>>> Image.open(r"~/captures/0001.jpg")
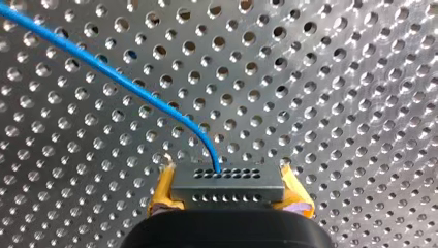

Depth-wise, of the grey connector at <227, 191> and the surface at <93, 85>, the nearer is the grey connector at <227, 191>.
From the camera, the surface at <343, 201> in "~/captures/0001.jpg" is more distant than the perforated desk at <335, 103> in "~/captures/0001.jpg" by 3.6 cm.
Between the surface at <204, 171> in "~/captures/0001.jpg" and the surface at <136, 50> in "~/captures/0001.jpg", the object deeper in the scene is the surface at <136, 50> in "~/captures/0001.jpg".
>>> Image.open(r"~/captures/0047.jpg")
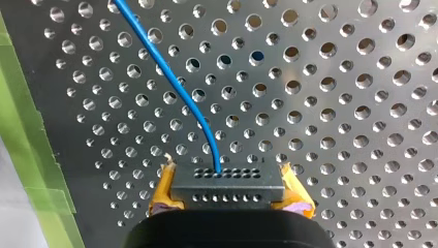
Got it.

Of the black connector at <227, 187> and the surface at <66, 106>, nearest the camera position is the black connector at <227, 187>.
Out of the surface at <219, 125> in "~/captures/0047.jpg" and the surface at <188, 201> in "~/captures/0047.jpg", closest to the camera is the surface at <188, 201> in "~/captures/0047.jpg".
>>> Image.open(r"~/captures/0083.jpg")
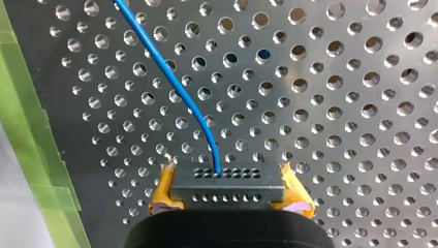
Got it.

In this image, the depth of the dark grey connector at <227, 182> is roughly 11.3 cm.
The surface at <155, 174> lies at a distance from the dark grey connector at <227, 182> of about 14.0 cm.
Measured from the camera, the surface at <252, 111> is 20.3 cm away.
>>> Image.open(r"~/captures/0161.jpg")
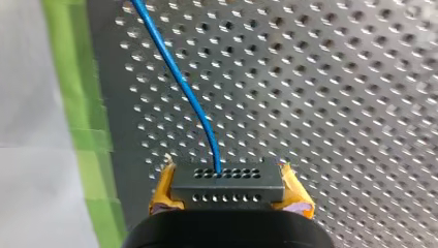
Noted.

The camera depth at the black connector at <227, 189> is 11.1 cm.
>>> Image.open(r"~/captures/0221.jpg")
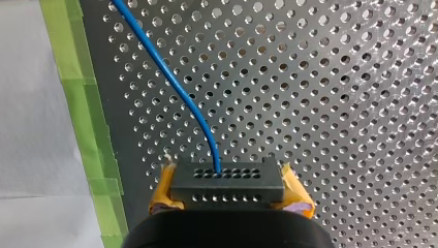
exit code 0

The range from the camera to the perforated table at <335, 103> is 33.0 cm.
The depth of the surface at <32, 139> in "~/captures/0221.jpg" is 38.5 cm.
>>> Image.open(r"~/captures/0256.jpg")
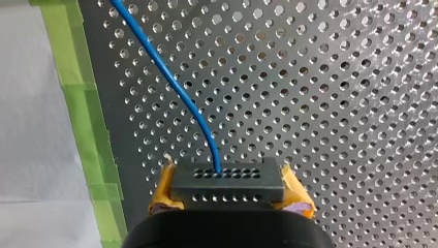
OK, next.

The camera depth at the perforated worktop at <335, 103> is 32.8 cm.
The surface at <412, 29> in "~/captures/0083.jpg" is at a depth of 16.6 cm.
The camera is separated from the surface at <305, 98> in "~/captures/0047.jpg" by 19.3 cm.
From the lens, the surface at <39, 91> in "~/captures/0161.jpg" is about 31.3 cm away.
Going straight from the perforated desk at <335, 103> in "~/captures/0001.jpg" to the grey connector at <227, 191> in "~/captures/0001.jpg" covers 15.6 cm.
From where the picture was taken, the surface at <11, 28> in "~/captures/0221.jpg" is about 32.6 cm away.
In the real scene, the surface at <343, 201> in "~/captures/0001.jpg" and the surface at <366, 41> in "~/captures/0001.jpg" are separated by 13.6 cm, point to point.
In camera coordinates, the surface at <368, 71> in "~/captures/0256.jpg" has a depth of 31.2 cm.
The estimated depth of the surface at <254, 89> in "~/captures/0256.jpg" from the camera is 33.0 cm.
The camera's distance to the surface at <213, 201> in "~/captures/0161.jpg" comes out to 11.3 cm.
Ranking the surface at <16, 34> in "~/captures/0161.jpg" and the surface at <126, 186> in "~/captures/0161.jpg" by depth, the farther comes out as the surface at <126, 186> in "~/captures/0161.jpg".
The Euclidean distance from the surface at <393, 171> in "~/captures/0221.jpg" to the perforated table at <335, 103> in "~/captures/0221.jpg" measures 10.9 cm.
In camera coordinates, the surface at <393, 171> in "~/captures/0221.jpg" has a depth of 35.7 cm.
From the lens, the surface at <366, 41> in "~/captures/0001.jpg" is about 21.1 cm away.
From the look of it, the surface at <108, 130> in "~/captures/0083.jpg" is 23.1 cm from the camera.
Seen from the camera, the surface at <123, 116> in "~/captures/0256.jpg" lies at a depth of 35.3 cm.
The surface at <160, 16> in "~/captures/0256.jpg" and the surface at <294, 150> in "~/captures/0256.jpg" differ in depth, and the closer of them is the surface at <160, 16> in "~/captures/0256.jpg".
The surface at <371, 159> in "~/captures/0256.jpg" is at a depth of 35.5 cm.
